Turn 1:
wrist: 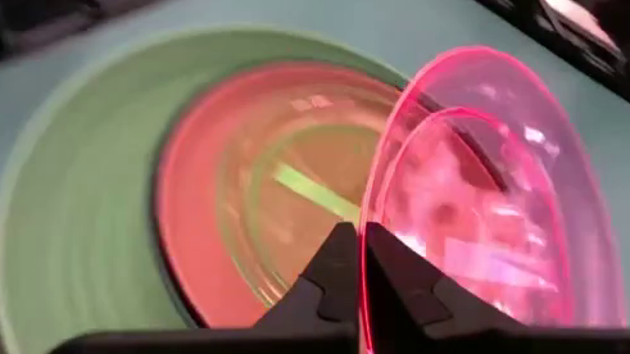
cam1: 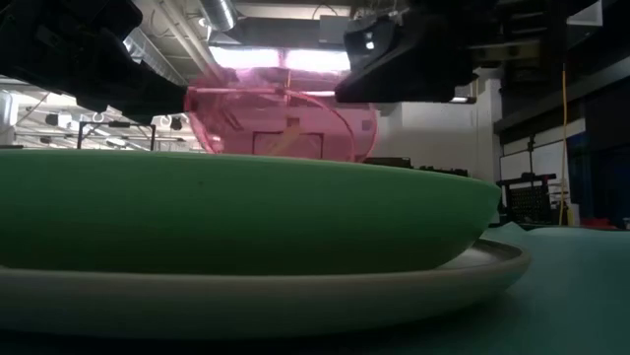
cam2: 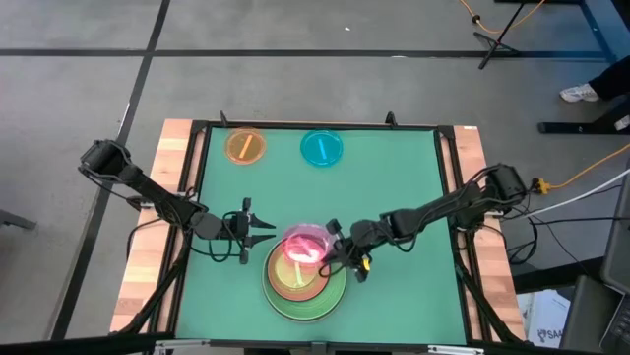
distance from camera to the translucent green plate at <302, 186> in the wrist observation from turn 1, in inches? ~9 in.
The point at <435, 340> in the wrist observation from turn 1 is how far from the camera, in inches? ~2 in.
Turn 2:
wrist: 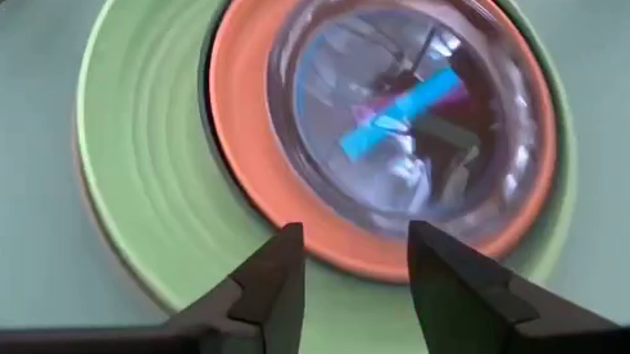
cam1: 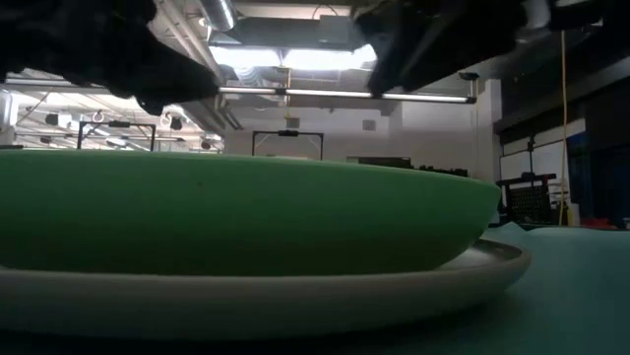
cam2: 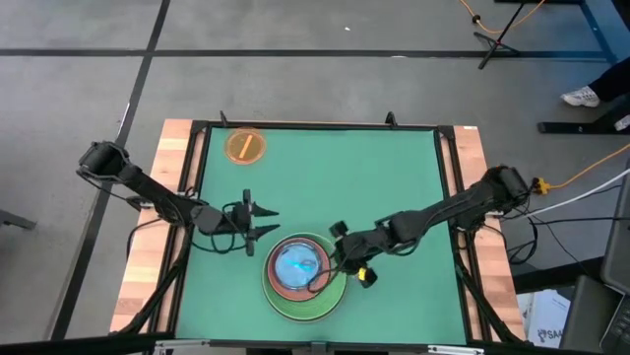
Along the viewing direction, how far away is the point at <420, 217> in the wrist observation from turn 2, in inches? ~8 in.
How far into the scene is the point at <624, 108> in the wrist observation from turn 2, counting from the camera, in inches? ~11 in.
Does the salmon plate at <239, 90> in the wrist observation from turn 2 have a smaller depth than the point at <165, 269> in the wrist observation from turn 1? No.
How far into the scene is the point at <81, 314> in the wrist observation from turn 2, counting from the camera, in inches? ~7 in.
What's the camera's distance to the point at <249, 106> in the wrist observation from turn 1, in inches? ~9 in.
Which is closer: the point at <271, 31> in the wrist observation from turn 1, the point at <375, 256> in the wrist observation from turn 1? The point at <375, 256> in the wrist observation from turn 1.
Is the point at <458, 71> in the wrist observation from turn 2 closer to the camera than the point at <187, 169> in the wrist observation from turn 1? No.
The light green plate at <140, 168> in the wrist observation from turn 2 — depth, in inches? ~7 in.
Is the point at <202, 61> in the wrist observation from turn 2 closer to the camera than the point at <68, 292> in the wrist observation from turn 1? No.
